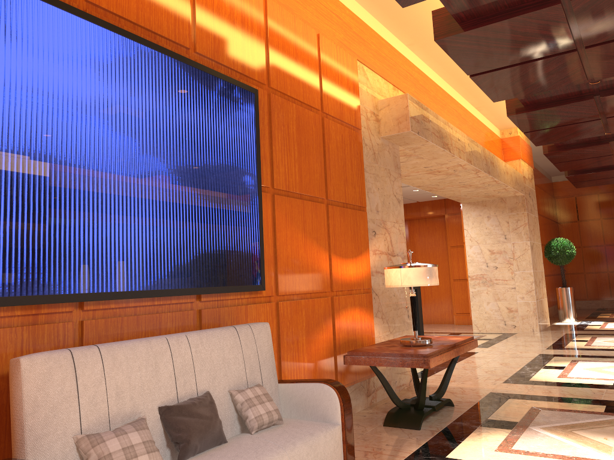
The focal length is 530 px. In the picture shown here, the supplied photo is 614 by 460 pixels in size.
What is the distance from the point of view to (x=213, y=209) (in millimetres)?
3331

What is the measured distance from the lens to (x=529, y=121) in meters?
7.49

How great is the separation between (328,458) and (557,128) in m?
6.76

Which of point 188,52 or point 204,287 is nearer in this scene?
point 204,287

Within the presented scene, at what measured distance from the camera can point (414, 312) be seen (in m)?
4.48

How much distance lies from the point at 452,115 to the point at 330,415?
6.27 metres

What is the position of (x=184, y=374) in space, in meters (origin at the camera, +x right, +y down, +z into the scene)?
(-0.61, 0.83, 2.66)

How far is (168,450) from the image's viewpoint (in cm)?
246

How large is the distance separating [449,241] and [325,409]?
1046 centimetres

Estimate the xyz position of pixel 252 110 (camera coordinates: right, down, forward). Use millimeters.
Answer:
(-388, -704, 3801)

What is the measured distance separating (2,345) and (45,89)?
1157 mm

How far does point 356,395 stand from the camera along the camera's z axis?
4784mm

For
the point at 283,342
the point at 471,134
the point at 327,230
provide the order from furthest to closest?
1. the point at 471,134
2. the point at 327,230
3. the point at 283,342

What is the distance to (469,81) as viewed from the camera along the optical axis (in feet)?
27.4

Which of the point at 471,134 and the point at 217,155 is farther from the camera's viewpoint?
the point at 471,134

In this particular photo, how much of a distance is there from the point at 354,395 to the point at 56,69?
3.60 metres

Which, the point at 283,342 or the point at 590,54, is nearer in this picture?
the point at 283,342

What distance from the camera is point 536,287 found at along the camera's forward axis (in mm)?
10790

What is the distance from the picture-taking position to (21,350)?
229 centimetres

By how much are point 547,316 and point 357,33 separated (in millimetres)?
8538

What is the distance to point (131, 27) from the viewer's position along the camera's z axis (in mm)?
3037

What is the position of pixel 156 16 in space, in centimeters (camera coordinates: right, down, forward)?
(-90, -115, 319)

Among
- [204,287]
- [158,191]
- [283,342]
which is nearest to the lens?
[158,191]
